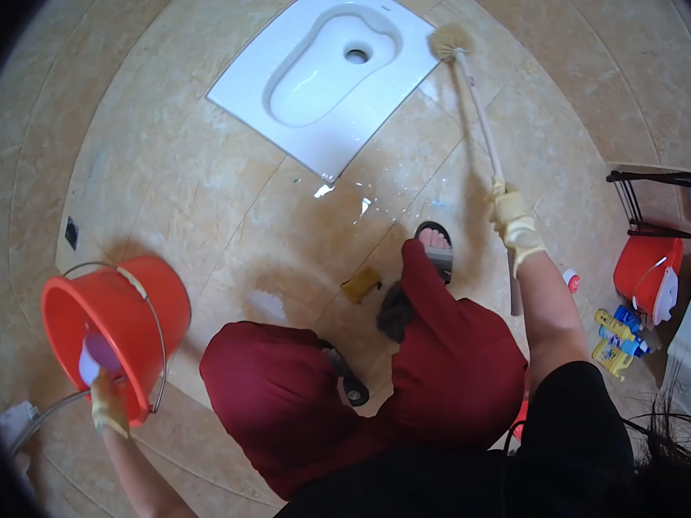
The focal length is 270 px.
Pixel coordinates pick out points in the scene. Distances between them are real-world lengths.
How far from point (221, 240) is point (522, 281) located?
65.9 centimetres

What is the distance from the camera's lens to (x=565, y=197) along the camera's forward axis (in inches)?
24.32

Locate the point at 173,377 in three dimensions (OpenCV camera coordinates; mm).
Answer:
(-621, 418, 735)

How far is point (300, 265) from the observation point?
64.5 centimetres

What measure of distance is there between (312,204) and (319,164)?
0.316 feet

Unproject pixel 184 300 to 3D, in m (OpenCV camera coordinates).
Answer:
(-0.458, 0.117, 0.649)

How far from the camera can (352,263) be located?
645mm

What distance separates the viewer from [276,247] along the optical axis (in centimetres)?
63.4

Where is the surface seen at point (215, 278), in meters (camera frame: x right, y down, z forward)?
(-0.348, 0.053, 0.655)

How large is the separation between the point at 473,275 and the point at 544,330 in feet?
1.26

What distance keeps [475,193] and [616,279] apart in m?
0.91

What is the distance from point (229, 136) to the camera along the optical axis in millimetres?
558

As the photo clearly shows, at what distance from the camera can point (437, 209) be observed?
2.022 feet

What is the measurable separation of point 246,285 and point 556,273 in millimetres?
677

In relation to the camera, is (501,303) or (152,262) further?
(501,303)

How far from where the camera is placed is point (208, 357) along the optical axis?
1.058 feet

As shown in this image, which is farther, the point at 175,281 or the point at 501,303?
the point at 501,303

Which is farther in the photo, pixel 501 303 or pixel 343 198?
pixel 501 303

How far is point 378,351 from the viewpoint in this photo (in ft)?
2.32

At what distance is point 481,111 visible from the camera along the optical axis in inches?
17.55

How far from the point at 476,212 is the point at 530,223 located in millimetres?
249
